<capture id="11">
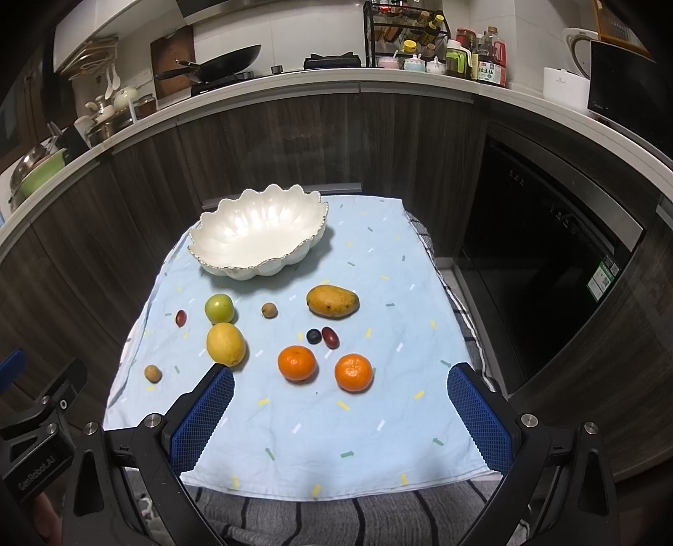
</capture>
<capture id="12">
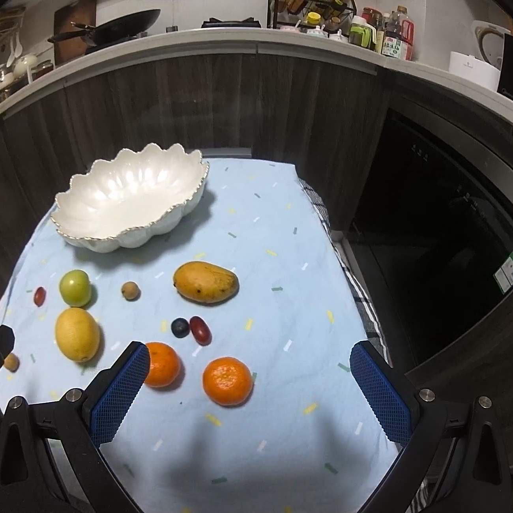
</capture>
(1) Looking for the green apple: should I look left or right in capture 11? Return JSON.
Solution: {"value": "left"}
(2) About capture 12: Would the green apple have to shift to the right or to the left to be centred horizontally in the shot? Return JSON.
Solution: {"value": "right"}
